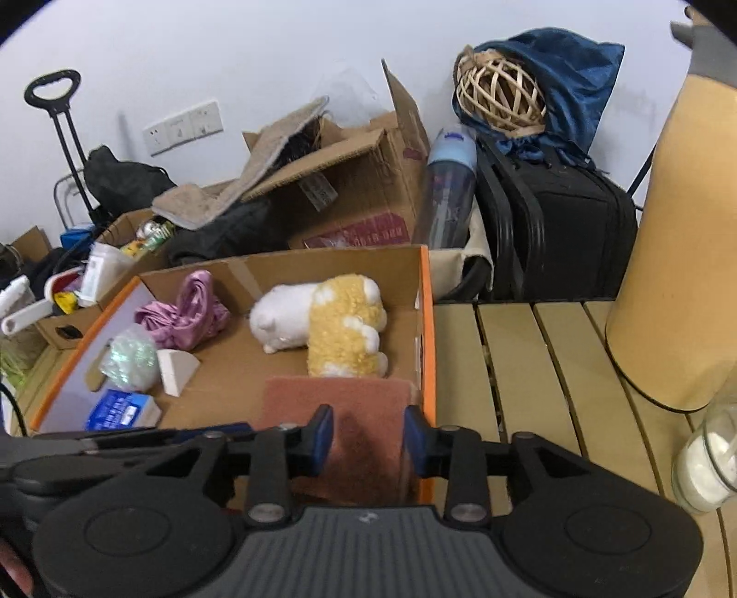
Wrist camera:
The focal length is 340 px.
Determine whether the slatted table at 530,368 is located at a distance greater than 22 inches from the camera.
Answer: No.
